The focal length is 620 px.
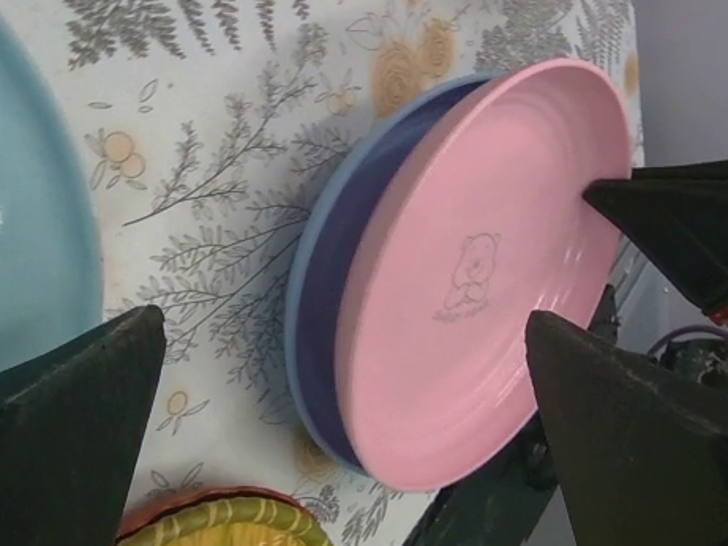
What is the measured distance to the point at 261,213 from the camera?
0.806ft

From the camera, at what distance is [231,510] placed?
223mm

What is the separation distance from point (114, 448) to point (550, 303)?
264 mm

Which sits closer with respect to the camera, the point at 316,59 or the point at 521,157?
the point at 316,59

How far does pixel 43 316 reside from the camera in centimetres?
16.4

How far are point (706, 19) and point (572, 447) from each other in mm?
590

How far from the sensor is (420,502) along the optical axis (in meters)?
0.370

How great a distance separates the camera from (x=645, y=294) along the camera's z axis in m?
0.692

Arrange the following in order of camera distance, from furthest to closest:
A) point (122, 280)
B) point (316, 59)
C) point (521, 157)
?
point (521, 157)
point (316, 59)
point (122, 280)

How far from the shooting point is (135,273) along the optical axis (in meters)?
0.206

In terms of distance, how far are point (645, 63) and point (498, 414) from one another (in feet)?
1.525

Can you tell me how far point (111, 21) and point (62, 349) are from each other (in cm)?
12.2

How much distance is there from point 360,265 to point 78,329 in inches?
3.52

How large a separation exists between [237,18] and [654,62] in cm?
52.8

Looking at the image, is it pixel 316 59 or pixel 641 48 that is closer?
pixel 316 59

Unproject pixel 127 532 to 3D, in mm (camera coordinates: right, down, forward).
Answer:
(-75, 82, 196)

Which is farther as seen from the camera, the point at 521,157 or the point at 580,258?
the point at 580,258

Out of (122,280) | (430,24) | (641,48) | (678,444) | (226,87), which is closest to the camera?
(678,444)

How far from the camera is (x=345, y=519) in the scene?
0.314 meters

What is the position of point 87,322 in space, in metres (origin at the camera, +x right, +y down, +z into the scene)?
(-0.077, 0.014, 0.171)

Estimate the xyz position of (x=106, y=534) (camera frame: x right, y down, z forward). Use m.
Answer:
(-0.048, 0.049, 0.117)

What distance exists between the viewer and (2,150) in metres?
0.150

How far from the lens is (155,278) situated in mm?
212
